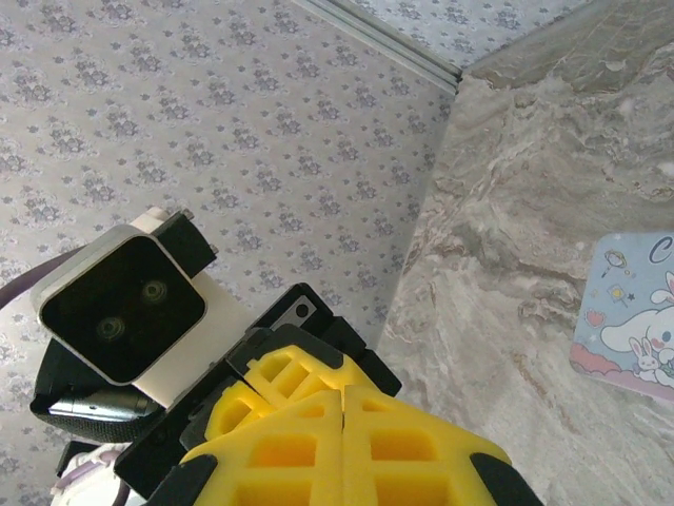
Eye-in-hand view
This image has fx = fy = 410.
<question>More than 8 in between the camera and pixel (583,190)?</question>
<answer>Yep</answer>
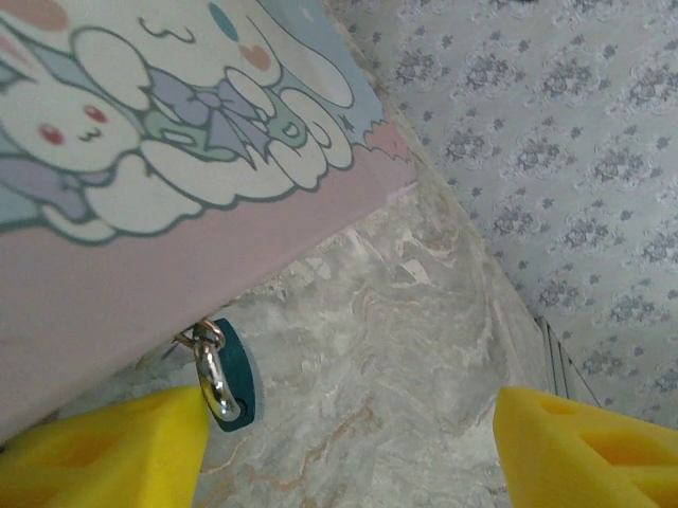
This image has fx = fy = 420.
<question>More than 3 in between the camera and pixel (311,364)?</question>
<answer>Yep</answer>
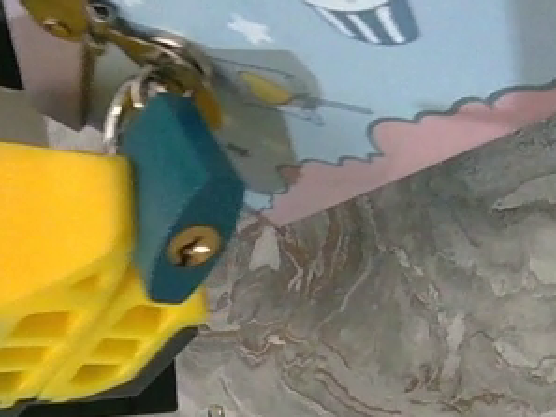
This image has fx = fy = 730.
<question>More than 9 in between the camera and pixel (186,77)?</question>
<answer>Nope</answer>
